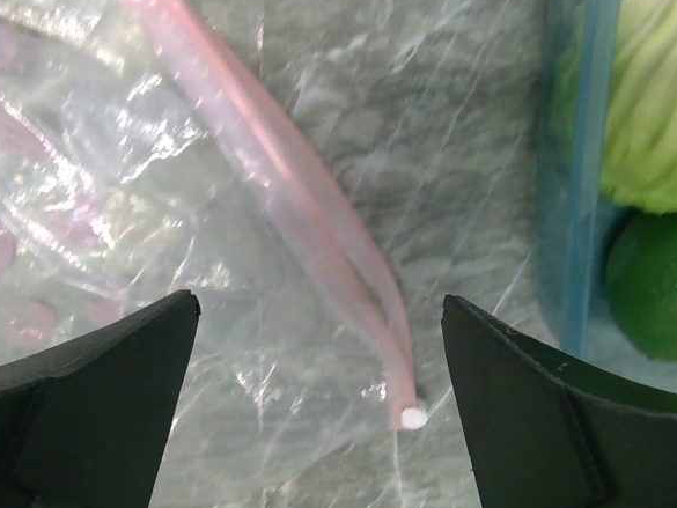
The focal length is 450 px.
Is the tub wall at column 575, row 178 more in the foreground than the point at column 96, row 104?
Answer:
Yes
